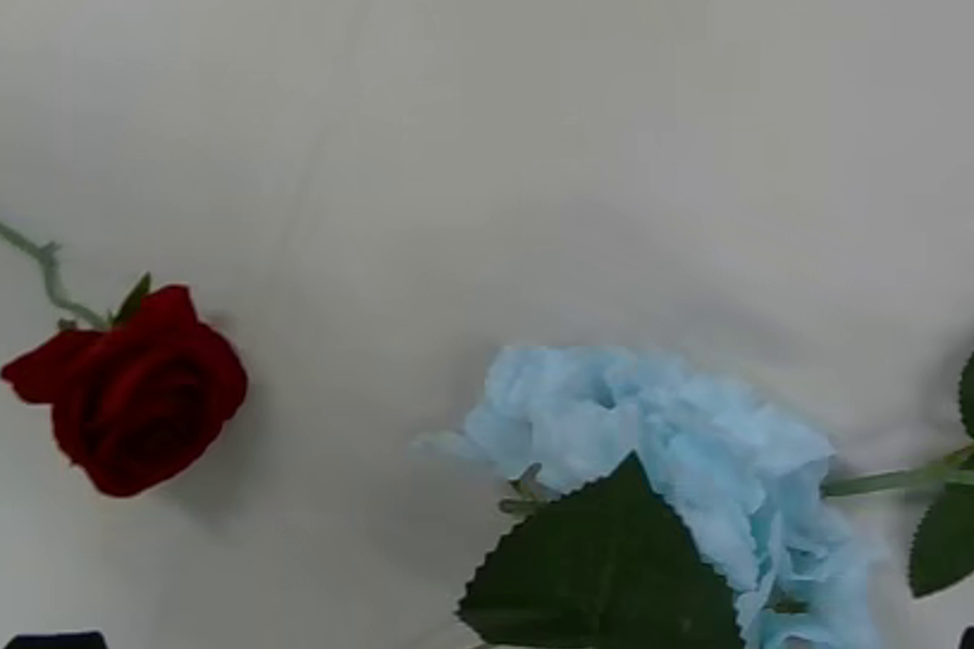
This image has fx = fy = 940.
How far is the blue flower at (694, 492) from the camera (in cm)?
32.5
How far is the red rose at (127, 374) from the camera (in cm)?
41.6
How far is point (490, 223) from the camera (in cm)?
39.5
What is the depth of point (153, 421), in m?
0.396
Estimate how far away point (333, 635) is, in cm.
41.5
